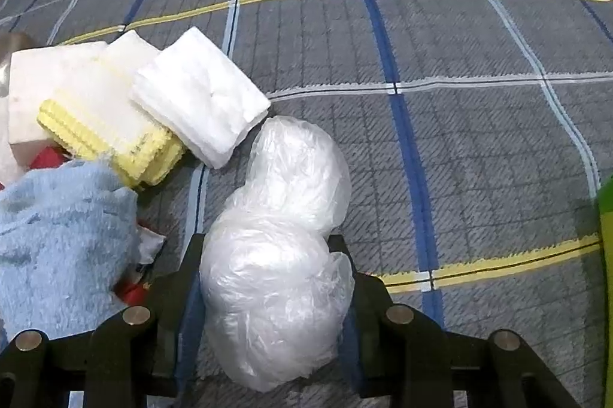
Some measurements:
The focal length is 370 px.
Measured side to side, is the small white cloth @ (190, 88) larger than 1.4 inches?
Yes
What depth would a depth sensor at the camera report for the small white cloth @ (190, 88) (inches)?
Maybe 6.8 inches.
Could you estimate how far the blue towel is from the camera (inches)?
The blue towel sits about 4.6 inches away.
